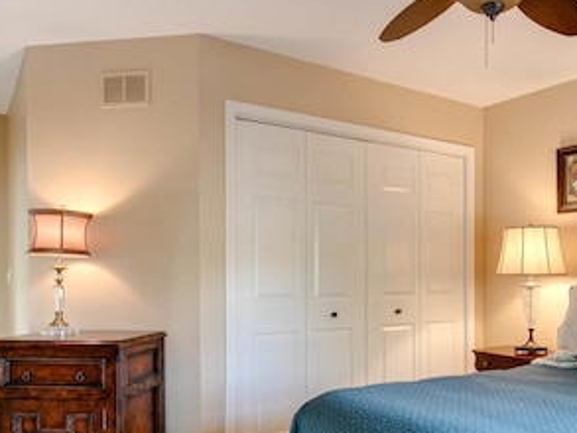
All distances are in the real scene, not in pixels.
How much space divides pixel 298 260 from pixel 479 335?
1.60 metres

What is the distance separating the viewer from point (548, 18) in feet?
6.70

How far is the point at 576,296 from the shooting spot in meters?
2.67

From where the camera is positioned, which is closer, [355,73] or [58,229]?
[58,229]

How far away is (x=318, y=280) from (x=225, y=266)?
24.0 inches

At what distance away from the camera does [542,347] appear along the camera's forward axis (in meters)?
3.43

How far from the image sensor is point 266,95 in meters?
3.49

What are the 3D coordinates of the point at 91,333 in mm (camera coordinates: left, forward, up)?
(1001, 3192, -629)

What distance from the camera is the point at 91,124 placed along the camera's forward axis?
3484 millimetres

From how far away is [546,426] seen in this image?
1493 mm

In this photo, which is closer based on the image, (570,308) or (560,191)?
(570,308)

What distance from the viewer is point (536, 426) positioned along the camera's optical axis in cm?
149

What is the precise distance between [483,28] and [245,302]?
6.43 ft

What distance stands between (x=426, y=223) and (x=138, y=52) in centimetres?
207

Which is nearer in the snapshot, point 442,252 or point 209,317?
point 209,317

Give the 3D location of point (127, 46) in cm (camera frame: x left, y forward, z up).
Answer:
(85, 348, 92)

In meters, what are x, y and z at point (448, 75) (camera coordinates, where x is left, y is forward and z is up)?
(-1.04, 3.67, 0.89)

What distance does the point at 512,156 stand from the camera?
3955mm

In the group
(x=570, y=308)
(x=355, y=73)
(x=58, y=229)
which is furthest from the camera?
(x=355, y=73)

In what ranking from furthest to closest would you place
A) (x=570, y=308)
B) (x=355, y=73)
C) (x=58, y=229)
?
(x=355, y=73), (x=58, y=229), (x=570, y=308)

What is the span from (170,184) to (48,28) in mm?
990

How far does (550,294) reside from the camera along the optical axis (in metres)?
3.53

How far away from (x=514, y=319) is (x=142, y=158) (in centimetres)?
262
